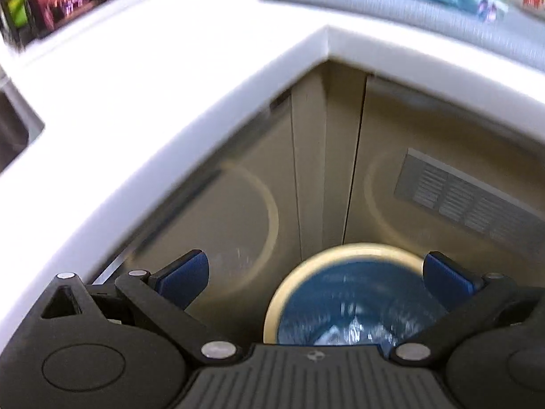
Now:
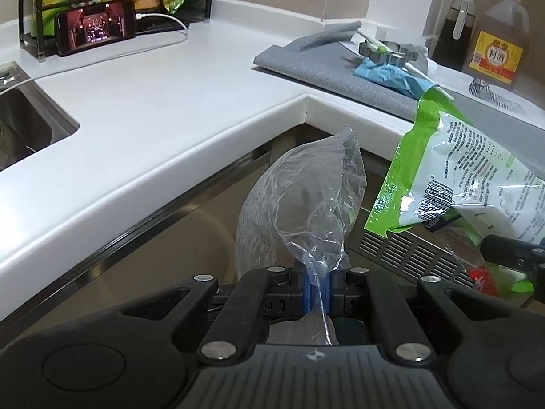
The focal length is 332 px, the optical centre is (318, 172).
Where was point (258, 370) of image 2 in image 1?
on the gripper
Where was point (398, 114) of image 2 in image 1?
[448, 33]
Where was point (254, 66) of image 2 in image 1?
out of view
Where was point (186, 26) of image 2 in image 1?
out of view
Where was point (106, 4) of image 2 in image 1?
out of view
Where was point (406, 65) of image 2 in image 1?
out of view
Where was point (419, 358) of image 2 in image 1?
on the gripper
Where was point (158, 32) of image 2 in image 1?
out of view
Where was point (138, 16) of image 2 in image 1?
out of view
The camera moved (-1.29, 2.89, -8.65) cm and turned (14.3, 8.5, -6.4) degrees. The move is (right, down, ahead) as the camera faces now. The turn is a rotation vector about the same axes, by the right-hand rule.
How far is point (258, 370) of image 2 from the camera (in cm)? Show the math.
Match in image 1: it moves with the camera, so can't triangulate
Estimated depth ≈ 5.3 cm
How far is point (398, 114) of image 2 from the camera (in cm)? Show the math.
Match in image 1: (448, 33)
Lens distortion: too large to triangulate
Estimated depth ≈ 39.4 cm
